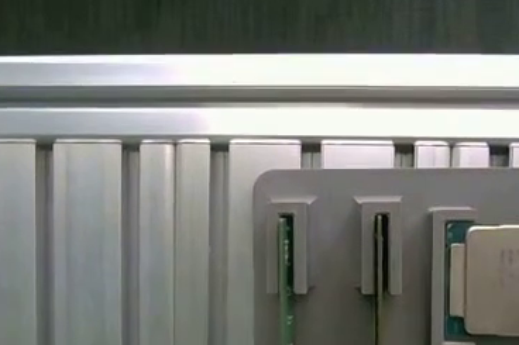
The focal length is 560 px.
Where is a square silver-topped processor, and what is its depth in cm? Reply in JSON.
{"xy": [515, 261], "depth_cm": 21.5}
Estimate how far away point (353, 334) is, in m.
0.233
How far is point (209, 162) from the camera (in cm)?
24.4
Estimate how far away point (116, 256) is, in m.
0.246
